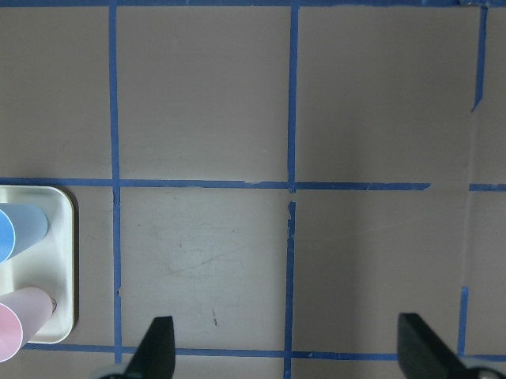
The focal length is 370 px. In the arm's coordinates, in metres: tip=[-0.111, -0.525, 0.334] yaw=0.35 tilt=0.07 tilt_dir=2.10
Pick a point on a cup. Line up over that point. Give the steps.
Cup: pixel (24, 223)
Going straight down, the gripper lands at: (270, 223)
Gap right in the image ≈ -0.302 m
Gap up in the image ≈ 0.013 m
Image right, in the arm's axes = (cos(yaw), sin(yaw)) = (cos(0.35), sin(0.35)) = (0.939, 0.343)
Image up, in the arm's axes = (-sin(yaw), cos(yaw)) = (-0.343, 0.939)
Move = gap right × image right + gap up × image up = -0.302 × (0.939, 0.343) + 0.013 × (-0.343, 0.939) = (-0.288, -0.091) m
Goal = tip + move = (-0.111, -0.525) + (-0.288, -0.091) = (-0.399, -0.616) m
Length of the move = √((-0.288)² + (-0.091)²) = 0.302 m
Lined up before moving (within 0.02 m)? 0.302 ≥ 0.02, so no
